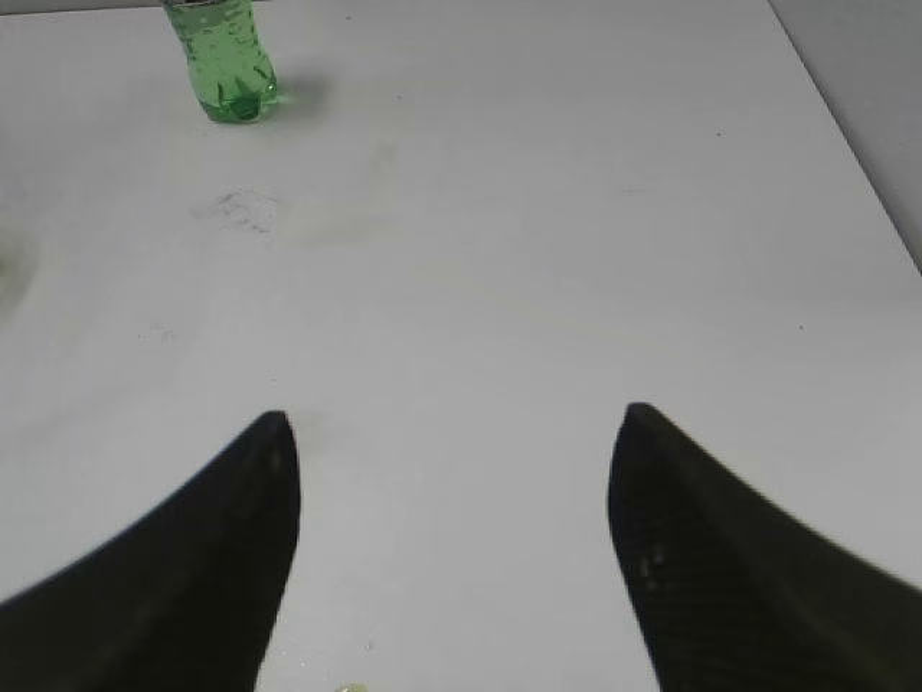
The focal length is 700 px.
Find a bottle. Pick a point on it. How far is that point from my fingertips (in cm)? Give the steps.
Where the fingertips would meet: pixel (457, 468), depth ≈ 12.1 cm
Bottle: pixel (232, 75), depth ≈ 50.5 cm
Forward = object depth - fingertip depth = 50.5 - 12.1 = 38.4 cm
Right of the fingertips ≈ -16.3 cm
Down from the fingertips ≈ -19.9 cm
Straight-line distance = sqrt(forward^2 + right^2 + down^2) = sqrt(38.4^2 + (-16.3)^2 + (-19.9)^2) = 46.2 cm
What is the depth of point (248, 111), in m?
0.527
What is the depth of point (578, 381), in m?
0.391
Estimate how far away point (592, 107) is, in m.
0.532
